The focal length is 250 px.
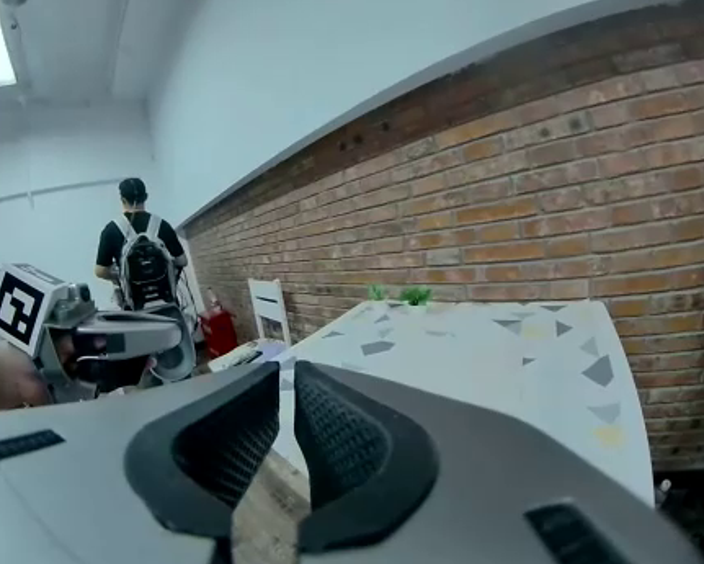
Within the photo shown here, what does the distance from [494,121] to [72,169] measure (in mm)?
3417

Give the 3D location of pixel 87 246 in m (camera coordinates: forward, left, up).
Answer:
(1.611, 2.673, 0.280)

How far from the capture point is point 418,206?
801 mm

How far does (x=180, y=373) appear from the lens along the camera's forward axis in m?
0.215

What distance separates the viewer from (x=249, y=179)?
115.1 centimetres

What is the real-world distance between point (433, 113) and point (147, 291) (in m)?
1.698

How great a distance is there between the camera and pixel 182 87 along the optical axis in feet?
4.064

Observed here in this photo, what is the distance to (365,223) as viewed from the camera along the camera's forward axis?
37.09 inches

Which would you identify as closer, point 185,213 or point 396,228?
point 396,228

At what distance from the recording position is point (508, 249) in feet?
2.251

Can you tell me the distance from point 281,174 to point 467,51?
0.943 meters

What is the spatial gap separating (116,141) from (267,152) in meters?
2.503

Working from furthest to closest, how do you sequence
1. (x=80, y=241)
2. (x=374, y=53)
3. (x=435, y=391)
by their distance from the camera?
(x=80, y=241) > (x=374, y=53) > (x=435, y=391)

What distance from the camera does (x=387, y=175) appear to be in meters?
0.823

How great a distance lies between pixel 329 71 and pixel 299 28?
0.258 meters

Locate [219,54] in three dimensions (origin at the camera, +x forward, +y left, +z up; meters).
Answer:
(0.889, 0.671, 1.261)

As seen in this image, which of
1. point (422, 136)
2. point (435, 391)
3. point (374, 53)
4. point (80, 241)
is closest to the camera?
point (435, 391)

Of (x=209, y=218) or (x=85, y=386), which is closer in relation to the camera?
(x=85, y=386)

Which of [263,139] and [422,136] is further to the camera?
[263,139]

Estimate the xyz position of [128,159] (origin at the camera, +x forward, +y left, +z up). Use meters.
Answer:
(1.806, 2.444, 1.332)

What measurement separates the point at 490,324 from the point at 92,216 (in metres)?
3.254

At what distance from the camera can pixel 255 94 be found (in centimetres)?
85.4

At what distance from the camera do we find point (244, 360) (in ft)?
4.252
